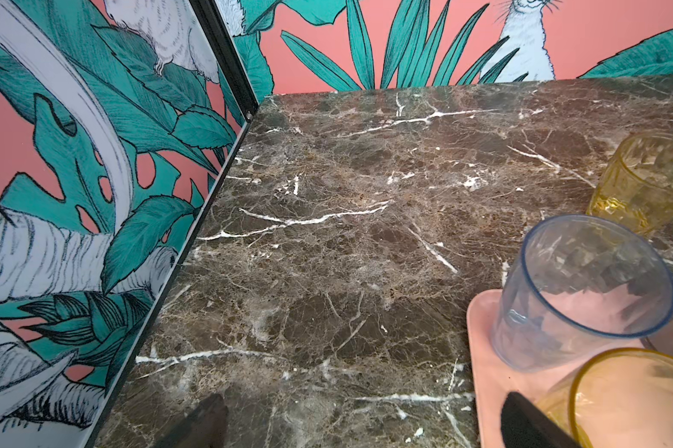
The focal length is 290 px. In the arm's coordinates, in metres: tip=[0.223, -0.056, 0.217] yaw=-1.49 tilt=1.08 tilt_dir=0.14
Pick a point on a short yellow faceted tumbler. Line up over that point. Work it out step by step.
Short yellow faceted tumbler: at (662, 426)
Spot straight below the gripper: (381, 443)
Offset right in the picture ≈ 0.170 m
Offset up in the picture ≈ 0.001 m
Picture right, in the arm's axes = (cos(yaw), sin(yaw)) = (cos(-1.49), sin(-1.49)) = (0.081, -0.997)
Picture up, in the arm's axes = (-sin(yaw), cos(yaw)) = (0.997, 0.081)
Move = offset right × picture right + offset up × picture up = 0.170 × (0.081, -0.997) + 0.001 × (0.997, 0.081) = (0.015, -0.169) m
Goal = tip + move = (0.223, -0.056) + (0.015, -0.169) = (0.238, -0.225) m
Length of the move = √(0.015² + (-0.169)²) = 0.170 m
Lined up to begin with (within 0.02 m)? 0.170 ≥ 0.02, so no
